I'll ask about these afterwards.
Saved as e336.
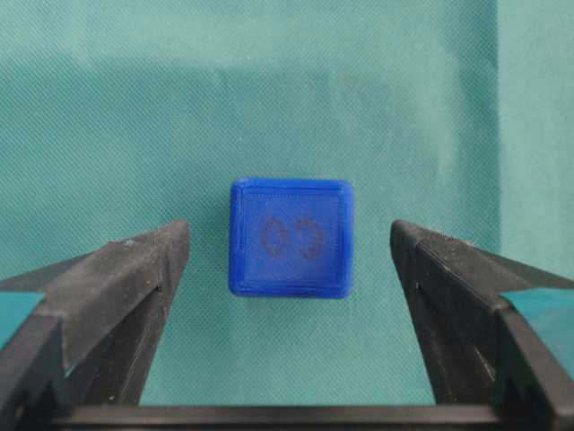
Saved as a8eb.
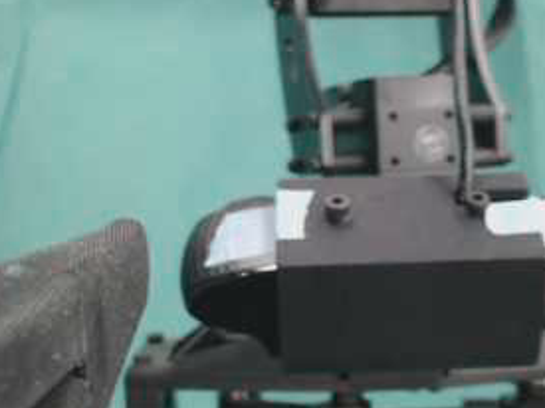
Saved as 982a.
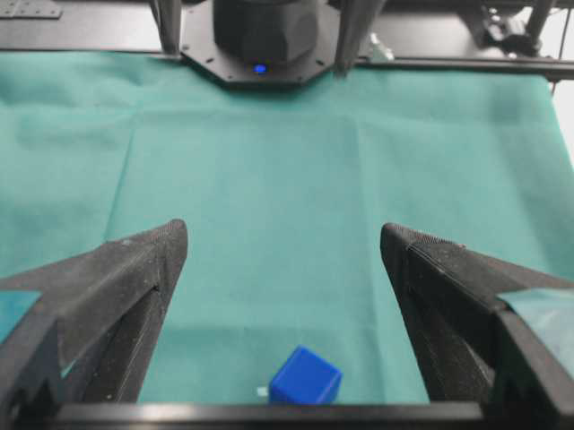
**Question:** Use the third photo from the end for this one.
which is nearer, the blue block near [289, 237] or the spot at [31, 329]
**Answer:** The spot at [31, 329]

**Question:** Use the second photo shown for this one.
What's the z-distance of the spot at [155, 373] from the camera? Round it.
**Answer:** 28cm

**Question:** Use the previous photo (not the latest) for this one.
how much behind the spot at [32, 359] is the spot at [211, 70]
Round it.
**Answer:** 47cm

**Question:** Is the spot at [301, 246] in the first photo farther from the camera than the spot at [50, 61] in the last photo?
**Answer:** No

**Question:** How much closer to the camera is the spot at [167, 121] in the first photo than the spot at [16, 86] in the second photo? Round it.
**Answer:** 36cm

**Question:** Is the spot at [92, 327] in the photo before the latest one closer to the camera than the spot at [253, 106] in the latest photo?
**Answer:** Yes

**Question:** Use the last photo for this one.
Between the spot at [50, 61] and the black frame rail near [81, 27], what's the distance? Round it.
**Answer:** 10cm

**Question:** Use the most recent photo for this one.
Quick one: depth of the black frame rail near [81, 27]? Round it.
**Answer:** 73cm

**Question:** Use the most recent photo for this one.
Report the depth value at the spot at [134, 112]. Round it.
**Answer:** 62cm

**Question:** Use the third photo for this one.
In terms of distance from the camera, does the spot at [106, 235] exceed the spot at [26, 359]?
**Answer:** Yes

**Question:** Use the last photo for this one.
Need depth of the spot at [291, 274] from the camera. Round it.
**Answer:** 49cm

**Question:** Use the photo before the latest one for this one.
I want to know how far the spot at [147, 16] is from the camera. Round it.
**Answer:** 61cm

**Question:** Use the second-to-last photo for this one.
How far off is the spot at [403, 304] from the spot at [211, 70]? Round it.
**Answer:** 37cm

